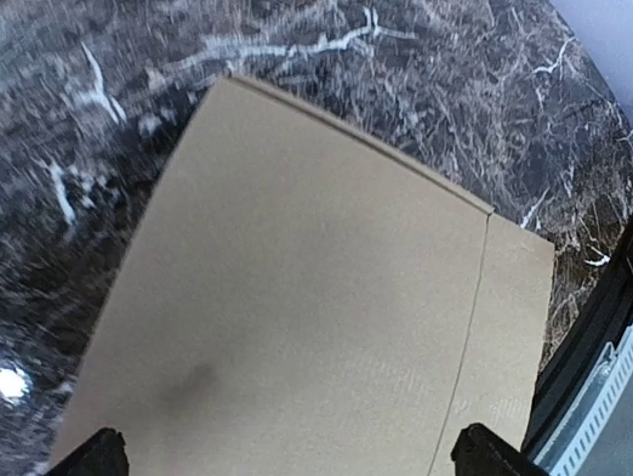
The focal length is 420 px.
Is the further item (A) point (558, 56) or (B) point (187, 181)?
(A) point (558, 56)

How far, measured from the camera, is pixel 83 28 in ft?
0.79

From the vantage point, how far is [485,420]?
20.9 centimetres

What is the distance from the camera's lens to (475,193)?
1.083 feet

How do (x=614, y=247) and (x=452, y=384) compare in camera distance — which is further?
(x=614, y=247)

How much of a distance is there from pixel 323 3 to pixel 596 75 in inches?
17.59

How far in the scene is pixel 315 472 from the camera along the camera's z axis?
173mm

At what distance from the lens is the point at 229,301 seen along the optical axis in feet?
0.58

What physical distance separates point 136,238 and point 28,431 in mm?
138

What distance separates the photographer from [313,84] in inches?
11.61

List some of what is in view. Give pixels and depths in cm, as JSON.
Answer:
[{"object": "lid", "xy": [321, 307], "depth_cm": 19.3}]

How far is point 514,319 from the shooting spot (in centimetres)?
23.1

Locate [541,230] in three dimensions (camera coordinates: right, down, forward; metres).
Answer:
(0.212, -0.007, 0.354)

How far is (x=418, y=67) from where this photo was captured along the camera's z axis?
341mm

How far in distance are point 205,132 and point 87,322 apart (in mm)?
124

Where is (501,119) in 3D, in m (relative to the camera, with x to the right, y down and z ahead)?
(0.181, -0.114, 0.368)

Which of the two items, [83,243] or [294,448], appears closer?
[294,448]

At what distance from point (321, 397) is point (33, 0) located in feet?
1.10
